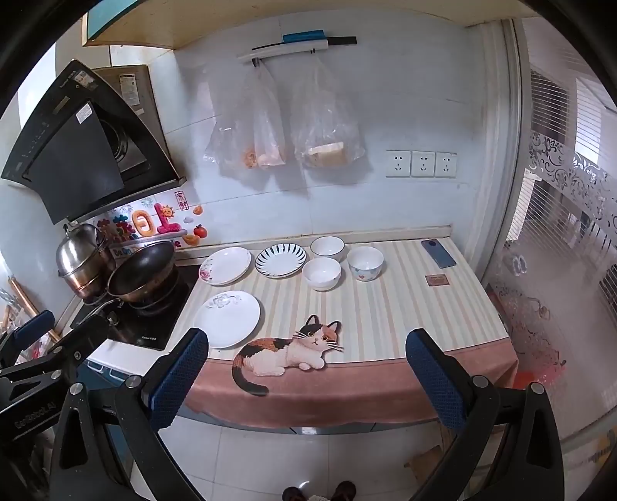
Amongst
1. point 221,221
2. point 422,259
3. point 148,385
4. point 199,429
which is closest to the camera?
point 148,385

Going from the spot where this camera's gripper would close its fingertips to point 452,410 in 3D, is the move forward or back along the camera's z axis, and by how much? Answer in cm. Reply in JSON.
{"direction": "back", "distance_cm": 6.7}

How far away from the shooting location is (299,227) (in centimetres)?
86.7

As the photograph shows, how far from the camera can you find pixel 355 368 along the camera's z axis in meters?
0.505

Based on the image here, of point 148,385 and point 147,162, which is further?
point 147,162

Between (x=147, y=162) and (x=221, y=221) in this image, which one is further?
(x=221, y=221)

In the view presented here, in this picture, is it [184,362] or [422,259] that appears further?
[422,259]

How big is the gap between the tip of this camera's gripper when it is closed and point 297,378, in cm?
44.2

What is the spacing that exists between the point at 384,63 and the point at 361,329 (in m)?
0.751

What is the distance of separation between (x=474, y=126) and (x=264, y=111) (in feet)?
2.205

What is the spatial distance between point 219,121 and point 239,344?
0.619 m

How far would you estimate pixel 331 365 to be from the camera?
1.711ft

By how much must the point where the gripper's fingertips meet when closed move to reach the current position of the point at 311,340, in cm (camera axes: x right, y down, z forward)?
(1.0, 16.4, 45.4)

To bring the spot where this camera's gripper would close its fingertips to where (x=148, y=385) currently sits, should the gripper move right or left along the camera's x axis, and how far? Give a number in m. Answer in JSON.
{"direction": "left", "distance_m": 0.061}

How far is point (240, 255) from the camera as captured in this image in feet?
2.985

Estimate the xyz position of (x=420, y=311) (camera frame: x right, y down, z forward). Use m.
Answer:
(0.313, 0.138, 0.598)

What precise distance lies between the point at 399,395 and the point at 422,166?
26.71 inches

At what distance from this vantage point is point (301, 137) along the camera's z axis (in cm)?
60.2

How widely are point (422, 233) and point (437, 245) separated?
0.248 feet

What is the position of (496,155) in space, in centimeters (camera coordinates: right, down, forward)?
(57.1, -31.9, 49.5)

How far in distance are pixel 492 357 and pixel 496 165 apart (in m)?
0.554

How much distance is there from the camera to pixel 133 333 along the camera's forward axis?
2.098 feet

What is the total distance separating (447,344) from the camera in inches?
19.73

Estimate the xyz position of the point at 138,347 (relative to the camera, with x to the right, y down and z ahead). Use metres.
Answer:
(-0.545, 0.281, 0.593)

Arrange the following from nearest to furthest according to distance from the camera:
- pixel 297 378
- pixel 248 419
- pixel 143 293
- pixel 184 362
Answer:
pixel 184 362, pixel 297 378, pixel 248 419, pixel 143 293

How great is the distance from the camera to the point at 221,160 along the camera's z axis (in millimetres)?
629

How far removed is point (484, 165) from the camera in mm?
575
